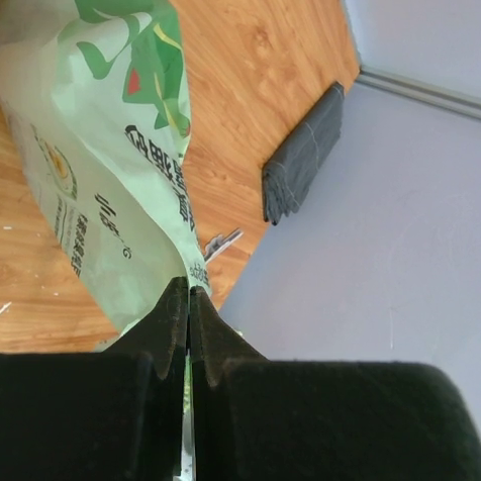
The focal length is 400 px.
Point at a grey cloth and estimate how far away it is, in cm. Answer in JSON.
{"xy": [290, 170], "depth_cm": 74.9}
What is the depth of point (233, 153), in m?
0.624
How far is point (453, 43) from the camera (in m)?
0.625
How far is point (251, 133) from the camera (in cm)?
63.5
